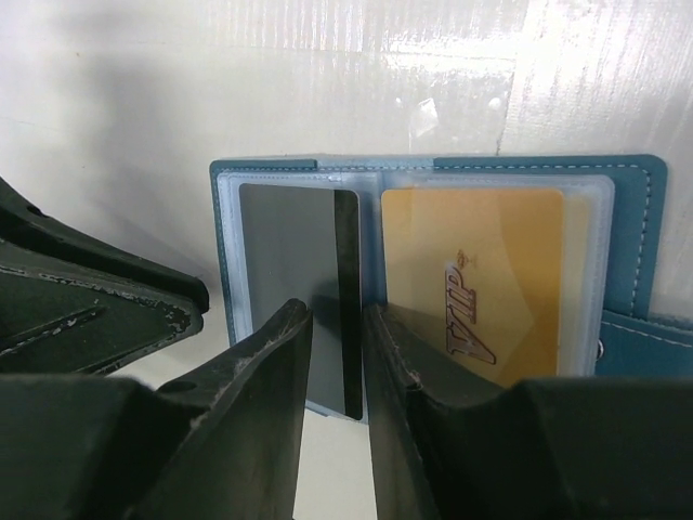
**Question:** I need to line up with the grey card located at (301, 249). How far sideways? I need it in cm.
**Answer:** left by 1.3 centimetres

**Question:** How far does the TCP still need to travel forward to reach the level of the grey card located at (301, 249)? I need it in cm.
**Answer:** 1.7 centimetres

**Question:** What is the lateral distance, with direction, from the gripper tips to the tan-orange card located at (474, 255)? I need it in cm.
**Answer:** right by 3.6 centimetres

